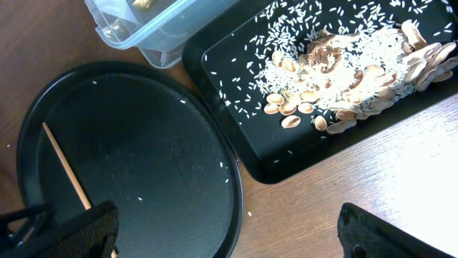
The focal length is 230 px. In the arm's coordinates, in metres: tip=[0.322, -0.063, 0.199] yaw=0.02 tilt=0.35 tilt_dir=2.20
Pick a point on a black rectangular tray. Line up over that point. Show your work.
Black rectangular tray: at (265, 143)
Going straight down, the gripper lands at: (261, 133)
Gap right in the image: about 0.005 m
Gap up in the image: about -0.012 m
Image right, in the arm's axes = (cos(yaw), sin(yaw)) = (cos(0.02), sin(0.02)) = (1.000, 0.020)
Image up, in the arm's axes = (-sin(yaw), cos(yaw)) = (-0.020, 1.000)
Move = gap right * image right + gap up * image up = 0.005 * (1.000, 0.020) + (-0.012) * (-0.020, 1.000) = (0.005, -0.012) m
Goal = tip + move = (0.322, -0.063) + (0.005, -0.012) = (0.327, -0.075) m
Length of the move = sqrt(0.005^2 + (-0.012)^2) = 0.013 m
Lined up before the move (within 0.02 m)? 0.013 < 0.02, so yes
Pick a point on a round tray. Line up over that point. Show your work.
Round tray: at (140, 139)
Going straight down, the gripper lands at: (261, 133)
Gap right in the image: about -0.170 m
Gap up in the image: about -0.015 m
Image right, in the arm's axes = (cos(yaw), sin(yaw)) = (cos(0.02), sin(0.02)) = (1.000, 0.020)
Image up, in the arm's axes = (-sin(yaw), cos(yaw)) = (-0.020, 1.000)
Move = gap right * image right + gap up * image up = -0.170 * (1.000, 0.020) + (-0.015) * (-0.020, 1.000) = (-0.170, -0.018) m
Goal = tip + move = (0.322, -0.063) + (-0.170, -0.018) = (0.152, -0.081) m
Length of the move = sqrt((-0.170)^2 + (-0.018)^2) = 0.171 m
Lined up before the move (within 0.02 m)? 0.171 >= 0.02, so no
